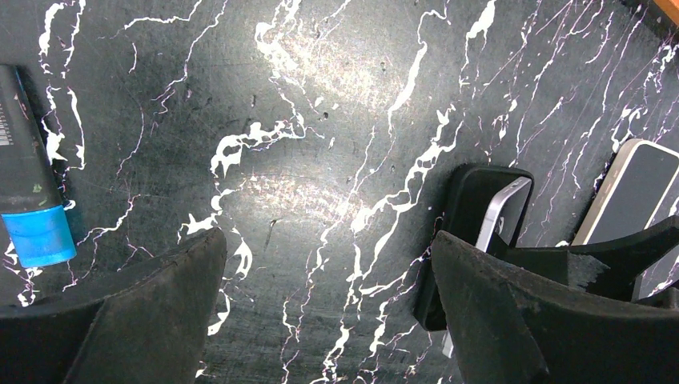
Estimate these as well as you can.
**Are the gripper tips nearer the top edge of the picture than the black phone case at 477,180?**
No.

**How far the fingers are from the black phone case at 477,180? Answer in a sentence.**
The separation between the fingertips and the black phone case at 477,180 measures 6 in.

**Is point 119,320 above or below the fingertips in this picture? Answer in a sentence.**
In the picture, point 119,320 is below the fingertips.

